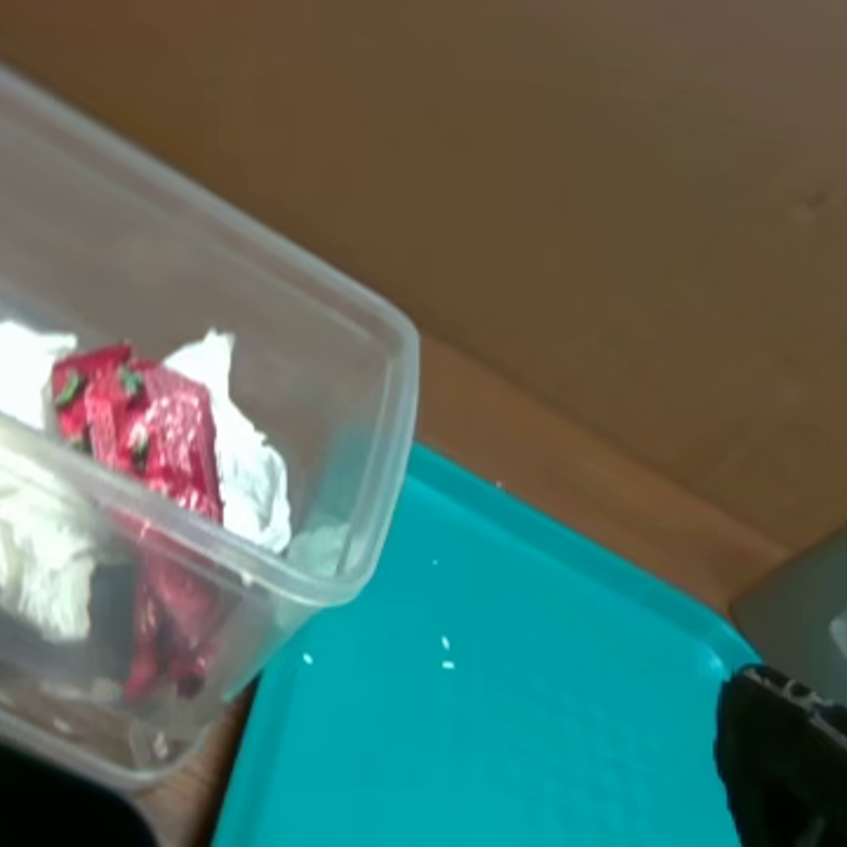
**Question:** Need the left-right offset of the red wrapper wrt the fingertips. Measure in cm. Round it.
**Answer:** left 8 cm

**Question:** Moving forward 45 cm along where it's aimed, does the hand stay short of the red wrapper? Return a boolean.
**Answer:** false

